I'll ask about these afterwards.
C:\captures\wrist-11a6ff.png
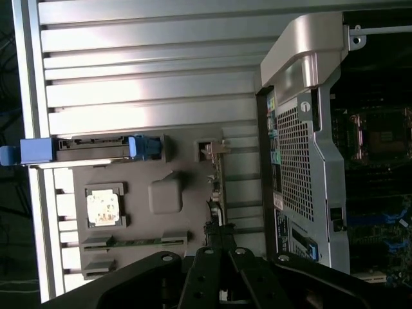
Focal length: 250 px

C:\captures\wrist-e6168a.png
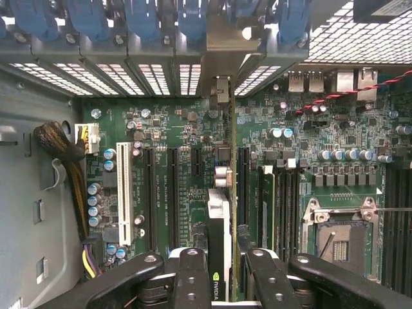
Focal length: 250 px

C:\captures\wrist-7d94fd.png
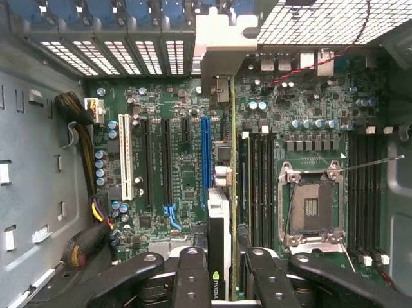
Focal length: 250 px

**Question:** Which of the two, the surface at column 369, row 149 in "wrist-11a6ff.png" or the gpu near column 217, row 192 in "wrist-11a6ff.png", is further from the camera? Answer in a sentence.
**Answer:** Given the surface at column 369, row 149 in "wrist-11a6ff.png" and the gpu near column 217, row 192 in "wrist-11a6ff.png", the farther one from the lens is the surface at column 369, row 149 in "wrist-11a6ff.png".

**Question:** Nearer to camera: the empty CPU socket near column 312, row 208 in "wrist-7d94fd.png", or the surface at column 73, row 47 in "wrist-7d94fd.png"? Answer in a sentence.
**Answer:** The nearer to the camera, of the empty CPU socket near column 312, row 208 in "wrist-7d94fd.png" and the surface at column 73, row 47 in "wrist-7d94fd.png", is the surface at column 73, row 47 in "wrist-7d94fd.png".

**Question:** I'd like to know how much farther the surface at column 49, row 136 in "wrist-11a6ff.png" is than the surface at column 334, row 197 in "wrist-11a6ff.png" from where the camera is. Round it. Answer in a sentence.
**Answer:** The depth gap between the surface at column 334, row 197 in "wrist-11a6ff.png" and the farther surface at column 49, row 136 in "wrist-11a6ff.png" is 16 centimetres.

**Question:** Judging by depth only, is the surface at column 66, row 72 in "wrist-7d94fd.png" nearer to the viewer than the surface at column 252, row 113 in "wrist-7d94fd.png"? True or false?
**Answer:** true

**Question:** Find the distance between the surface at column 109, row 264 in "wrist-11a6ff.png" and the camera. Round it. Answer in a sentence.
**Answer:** The scene depth at the surface at column 109, row 264 in "wrist-11a6ff.png" is 35 centimetres.

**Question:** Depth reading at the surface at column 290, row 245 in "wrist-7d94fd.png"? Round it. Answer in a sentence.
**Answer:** The surface at column 290, row 245 in "wrist-7d94fd.png" is at a depth of 27 centimetres.

